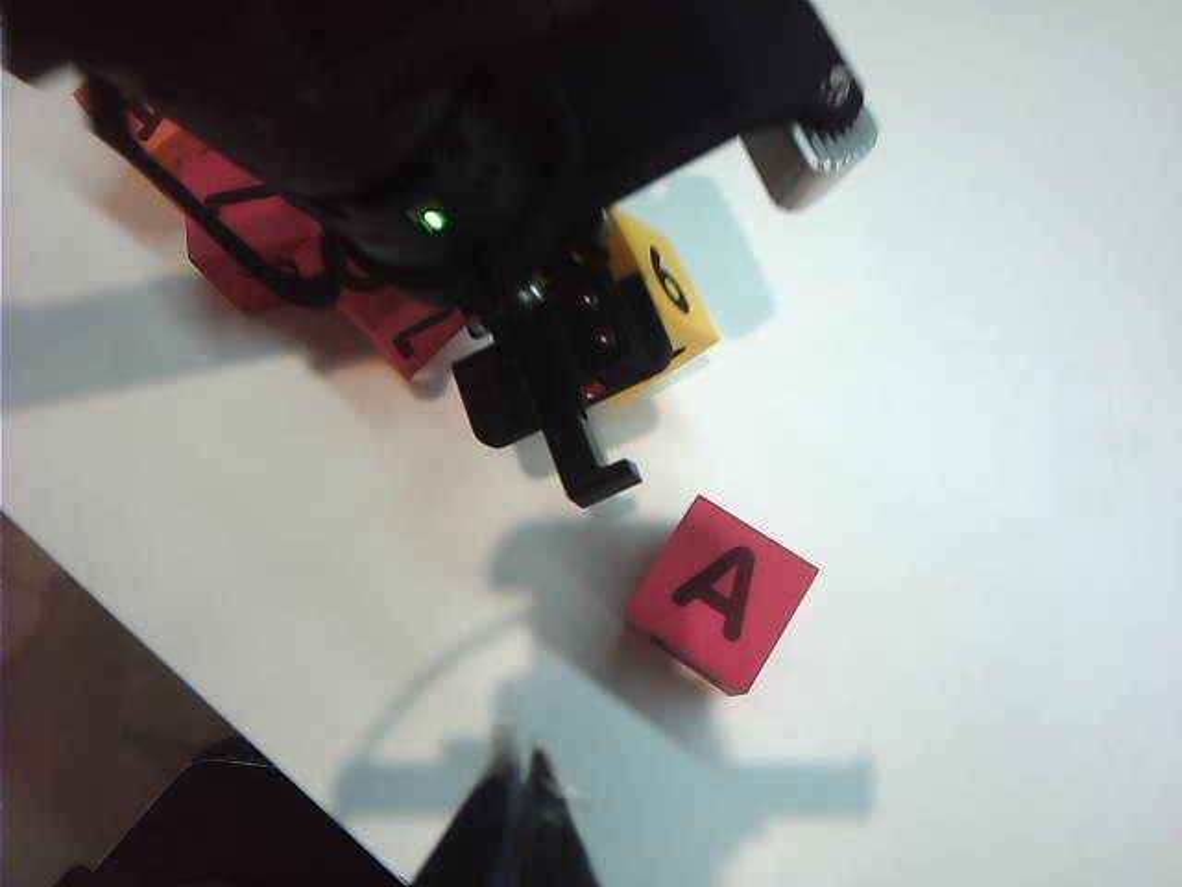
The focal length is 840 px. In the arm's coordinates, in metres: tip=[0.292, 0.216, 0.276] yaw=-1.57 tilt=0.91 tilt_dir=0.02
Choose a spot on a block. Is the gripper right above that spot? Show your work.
Block: pixel (721, 595)
Going straight down, the gripper lands at: (596, 762)
Gap right in the image ~ 0.044 m
Gap up in the image ~ 0.056 m
Image right, in the arm's axes = (cos(yaw), sin(yaw)) = (cos(-1.57), sin(-1.57)) = (0.001, -1.000)
Image up, in the arm's axes = (-sin(yaw), cos(yaw)) = (1.000, 0.001)
Move = gap right * image right + gap up * image up = 0.044 * (0.001, -1.000) + 0.056 * (1.000, 0.001) = (0.056, -0.044) m
New position = tip + move = (0.292, 0.216) + (0.056, -0.044) = (0.348, 0.172) m
Length of the move = sqrt(0.056**2 + (-0.044)**2) = 0.071 m
Lined up (within 0.02 m)? 0.071 >= 0.02, so no
